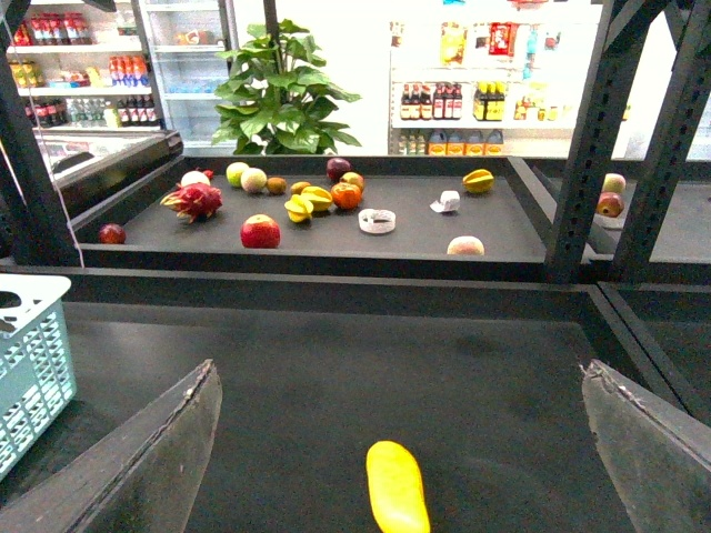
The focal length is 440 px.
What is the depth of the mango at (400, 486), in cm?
49.5
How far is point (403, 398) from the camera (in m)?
0.665
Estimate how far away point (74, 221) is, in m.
1.101
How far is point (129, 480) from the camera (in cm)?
6.7
